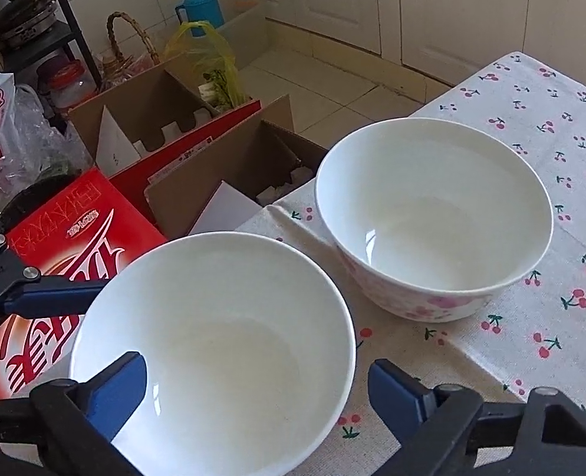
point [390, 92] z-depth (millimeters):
1307
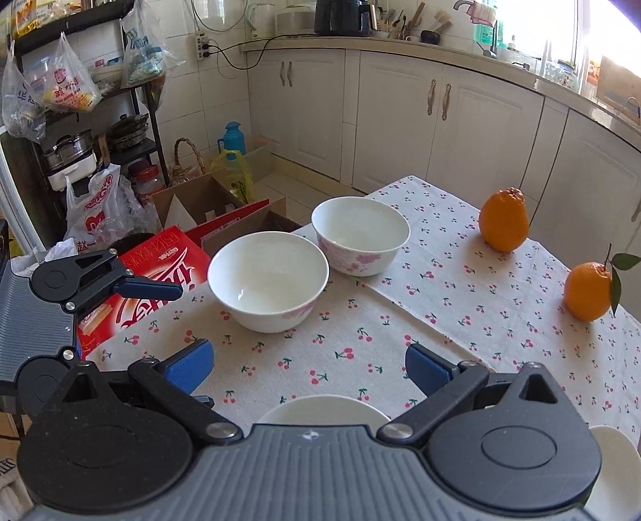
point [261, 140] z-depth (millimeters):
1715
